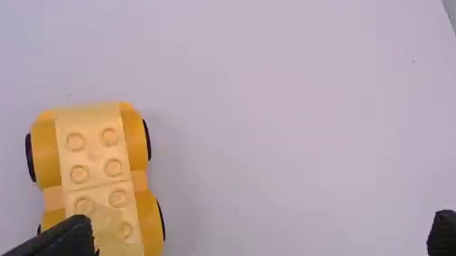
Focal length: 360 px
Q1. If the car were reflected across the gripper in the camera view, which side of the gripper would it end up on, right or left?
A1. right

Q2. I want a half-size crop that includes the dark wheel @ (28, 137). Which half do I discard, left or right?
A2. right

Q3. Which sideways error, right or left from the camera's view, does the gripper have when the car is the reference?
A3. right

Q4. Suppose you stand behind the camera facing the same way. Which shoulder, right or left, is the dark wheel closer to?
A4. left

